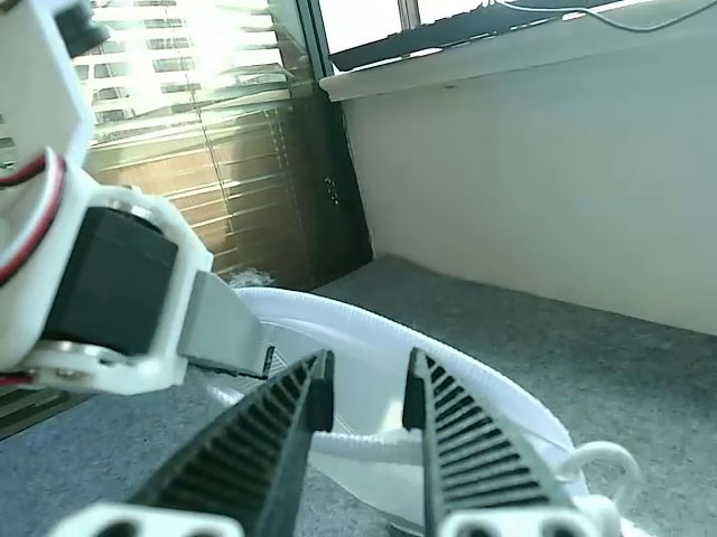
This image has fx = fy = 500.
Between the spot at (164, 27) and the spot at (186, 497), the object deeper in the scene is the spot at (164, 27).
Between the spot at (370, 72) and the spot at (8, 469), the object deeper in the scene is the spot at (370, 72).
Between the spot at (115, 477) and the spot at (509, 486), the object deeper in the scene is the spot at (115, 477).
